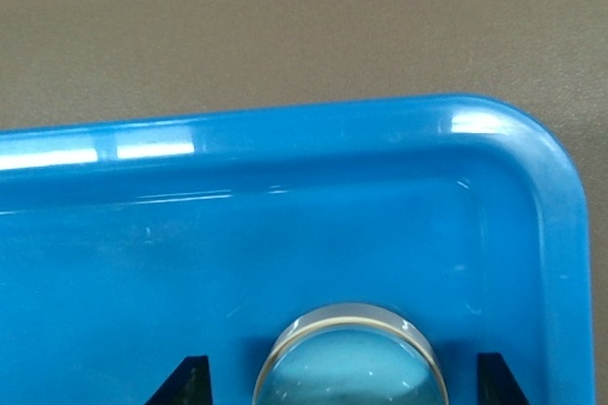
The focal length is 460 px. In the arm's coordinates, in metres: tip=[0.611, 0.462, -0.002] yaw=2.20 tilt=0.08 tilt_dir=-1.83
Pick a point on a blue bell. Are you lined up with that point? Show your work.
Blue bell: at (350, 391)
Spot straight below the gripper: (343, 363)
Gap right in the image ≈ 0.006 m
Gap up in the image ≈ 0.007 m (measured in the arm's xy plane; from this camera angle, the point appears below the landing spot)
Image right, in the arm's axes = (cos(yaw), sin(yaw)) = (cos(2.20), sin(2.20)) = (-0.589, 0.808)
Image up, in the arm's axes = (-sin(yaw), cos(yaw)) = (-0.808, -0.589)
Move = gap right * image right + gap up * image up = 0.006 * (-0.589, 0.808) + 0.007 * (-0.808, -0.589) = (-0.009, 0.001) m
Goal = tip + move = (0.611, 0.462) + (-0.009, 0.001) = (0.602, 0.463) m
Distance to move = sqrt((-0.009)^2 + 0.001^2) = 0.009 m
Lined up (within 0.02 m)? 0.009 < 0.02, so yes
